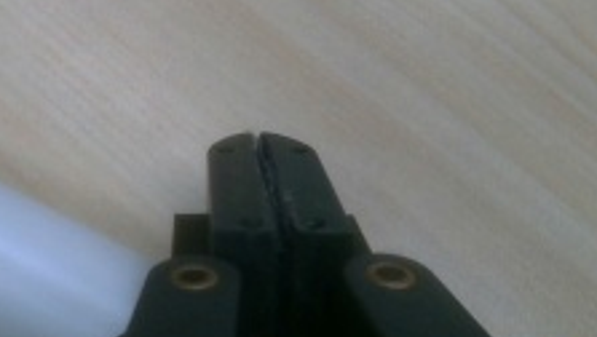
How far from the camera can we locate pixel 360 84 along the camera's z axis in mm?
139

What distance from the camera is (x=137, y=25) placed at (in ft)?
0.431

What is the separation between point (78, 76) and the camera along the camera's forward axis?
125 millimetres

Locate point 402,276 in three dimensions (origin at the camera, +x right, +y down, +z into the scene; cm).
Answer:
(1.2, 1.3, 7.5)

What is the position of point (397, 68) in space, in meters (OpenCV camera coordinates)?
(0.023, -0.024, 0.143)

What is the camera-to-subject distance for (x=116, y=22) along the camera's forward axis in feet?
0.428

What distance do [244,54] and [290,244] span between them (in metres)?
0.069

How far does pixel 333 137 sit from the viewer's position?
13.4 centimetres

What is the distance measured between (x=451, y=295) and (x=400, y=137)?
0.230 feet

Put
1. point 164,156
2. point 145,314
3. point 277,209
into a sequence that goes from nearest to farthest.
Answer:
point 145,314 < point 277,209 < point 164,156

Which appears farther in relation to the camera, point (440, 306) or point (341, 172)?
point (341, 172)

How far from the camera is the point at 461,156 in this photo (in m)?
0.140

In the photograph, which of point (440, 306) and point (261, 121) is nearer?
point (440, 306)

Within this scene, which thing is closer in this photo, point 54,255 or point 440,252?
point 54,255

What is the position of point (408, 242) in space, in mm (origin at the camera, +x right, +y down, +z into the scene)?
(23, 16, 131)

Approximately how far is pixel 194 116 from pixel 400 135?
0.047 metres

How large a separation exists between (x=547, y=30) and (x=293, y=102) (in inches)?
2.70

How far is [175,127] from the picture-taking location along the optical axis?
126 millimetres

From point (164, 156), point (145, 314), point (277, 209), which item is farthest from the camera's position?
point (164, 156)

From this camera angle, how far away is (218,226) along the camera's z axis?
0.077 meters

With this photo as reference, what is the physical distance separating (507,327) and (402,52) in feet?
0.213

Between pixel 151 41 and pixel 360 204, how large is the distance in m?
0.060

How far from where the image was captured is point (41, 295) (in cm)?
7.9
